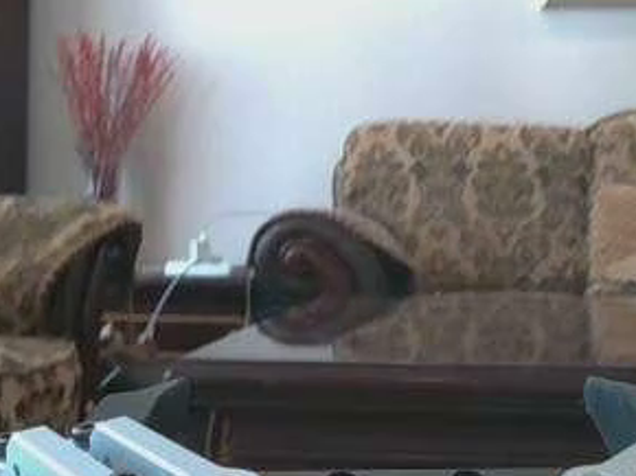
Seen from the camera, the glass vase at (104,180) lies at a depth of 111 inches.
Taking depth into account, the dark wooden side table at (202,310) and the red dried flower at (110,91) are 44 inches apart.
